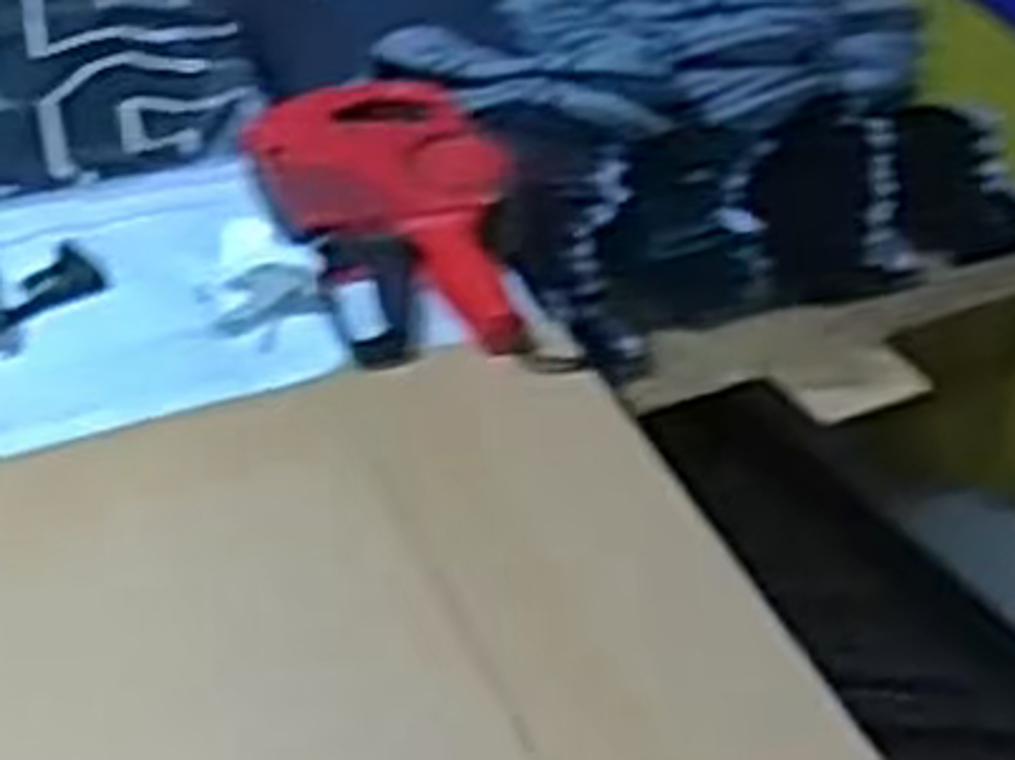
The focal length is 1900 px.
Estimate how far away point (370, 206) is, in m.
0.998
